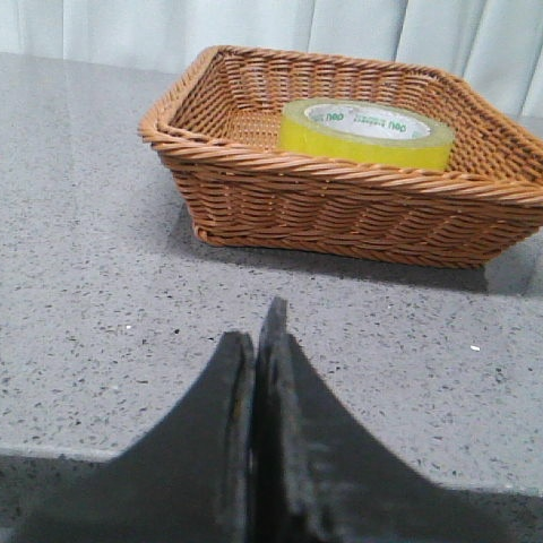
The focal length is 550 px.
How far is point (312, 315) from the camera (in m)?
0.268
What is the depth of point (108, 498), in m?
0.060
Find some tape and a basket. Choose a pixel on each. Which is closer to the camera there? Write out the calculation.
Tape: at (416, 140), depth ≈ 32.8 cm
Basket: at (253, 195), depth ≈ 28.2 cm
Depths: 28.2 < 32.8
Closer: basket
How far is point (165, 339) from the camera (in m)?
0.239
